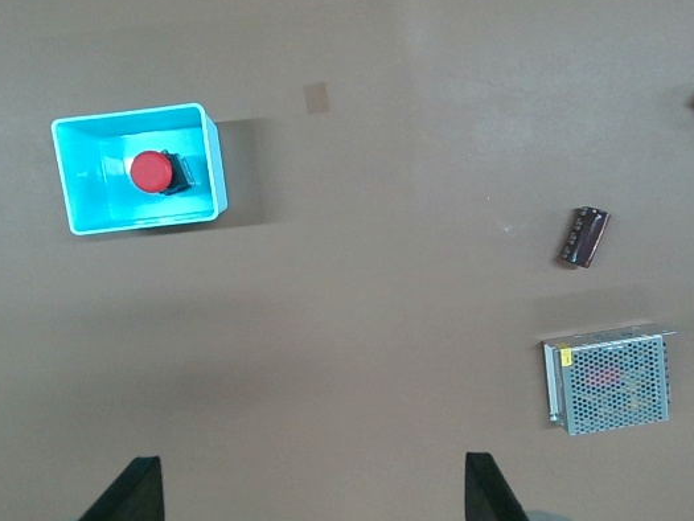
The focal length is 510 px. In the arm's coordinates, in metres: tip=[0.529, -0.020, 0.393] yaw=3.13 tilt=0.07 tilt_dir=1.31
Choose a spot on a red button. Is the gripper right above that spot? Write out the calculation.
Red button: pixel (152, 173)
Spot straight below the gripper: (346, 272)
Error right in the picture ≈ -0.172 m
Error up in the picture ≈ 0.108 m
Picture right, in the arm's axes = (cos(yaw), sin(yaw)) = (cos(3.13), sin(3.13)) = (-1.000, 0.012)
Picture up, in the arm's axes = (-sin(yaw), cos(yaw)) = (-0.012, -1.000)
Move = error right × picture right + error up × picture up = -0.172 × (-1.000, 0.012) + 0.108 × (-0.012, -1.000) = (0.171, -0.110) m
Goal = tip + move = (0.529, -0.020) + (0.171, -0.110) = (0.700, -0.130) m
Length of the move = √(0.171² + (-0.110)²) = 0.203 m
Lined up (within 0.02 m)? 0.203 ≥ 0.02, so no
